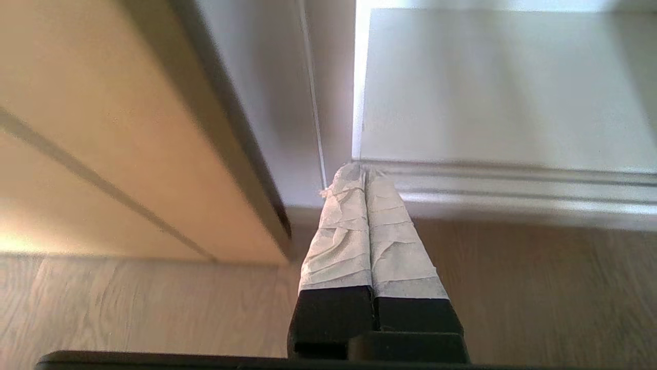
* **the spot at column 553, row 259 camera range (inches):** 25
* **true distance the spot at column 228, row 284 to the spot at column 553, row 259 (inches):** 26
* **camera proximity the spot at column 578, row 87 vs the spot at column 506, row 285:** spot at column 506, row 285
* **the spot at column 622, row 215 camera range (inches):** 25
* **the spot at column 449, row 74 distance to camera (inches):** 29
